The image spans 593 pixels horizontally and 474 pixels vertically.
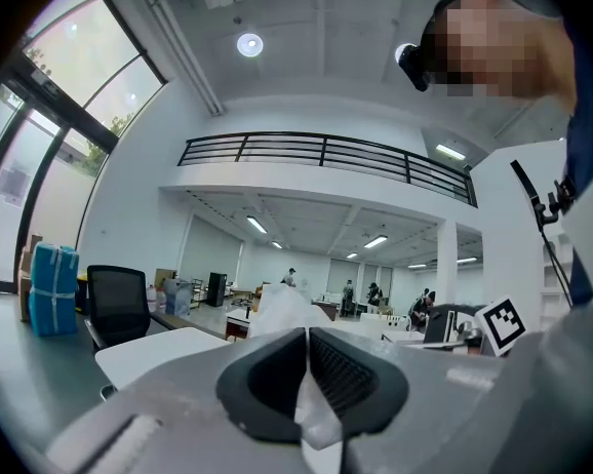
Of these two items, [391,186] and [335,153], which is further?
[335,153]

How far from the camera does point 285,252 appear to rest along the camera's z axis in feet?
19.313

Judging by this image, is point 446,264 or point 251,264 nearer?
point 446,264

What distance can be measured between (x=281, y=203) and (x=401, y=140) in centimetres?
283.8

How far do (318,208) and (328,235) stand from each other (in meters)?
1.610

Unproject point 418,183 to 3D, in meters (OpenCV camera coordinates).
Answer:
(2.088, -0.979, 2.205)

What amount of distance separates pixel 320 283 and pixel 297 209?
3189mm

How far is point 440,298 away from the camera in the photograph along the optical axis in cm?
160.5

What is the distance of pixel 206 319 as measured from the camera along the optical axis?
300.7cm

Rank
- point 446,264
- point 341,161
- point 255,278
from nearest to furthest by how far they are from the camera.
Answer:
point 446,264 → point 341,161 → point 255,278

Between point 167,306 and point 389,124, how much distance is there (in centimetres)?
608.5

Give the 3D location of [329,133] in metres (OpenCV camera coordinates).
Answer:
(0.629, -2.028, 2.714)

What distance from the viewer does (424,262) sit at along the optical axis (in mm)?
4282

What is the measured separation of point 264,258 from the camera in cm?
596.8

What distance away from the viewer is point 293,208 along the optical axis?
326.3cm

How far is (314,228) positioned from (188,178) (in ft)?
10.265

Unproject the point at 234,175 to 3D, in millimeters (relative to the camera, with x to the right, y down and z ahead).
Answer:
(-1003, -997, 2360)

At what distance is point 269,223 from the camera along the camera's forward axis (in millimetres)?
4387

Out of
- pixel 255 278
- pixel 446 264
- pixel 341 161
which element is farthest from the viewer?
pixel 255 278

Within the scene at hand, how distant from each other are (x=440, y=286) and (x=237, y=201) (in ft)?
13.727

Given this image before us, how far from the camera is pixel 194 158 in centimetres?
282.2

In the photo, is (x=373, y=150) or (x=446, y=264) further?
(x=373, y=150)

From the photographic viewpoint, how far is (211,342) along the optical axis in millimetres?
685
